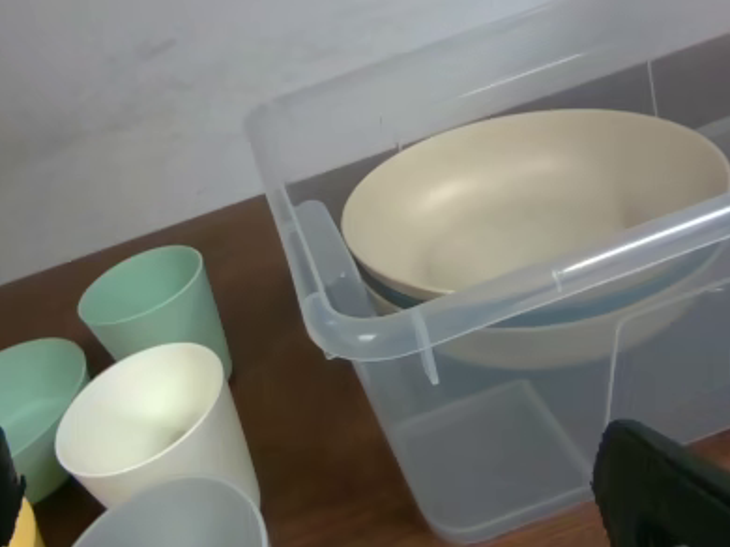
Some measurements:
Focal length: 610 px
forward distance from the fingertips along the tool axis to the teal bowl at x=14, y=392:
25.5 centimeters.
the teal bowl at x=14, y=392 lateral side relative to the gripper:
Left.
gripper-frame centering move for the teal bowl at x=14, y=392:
20.5 centimeters left, 20.3 centimeters down.
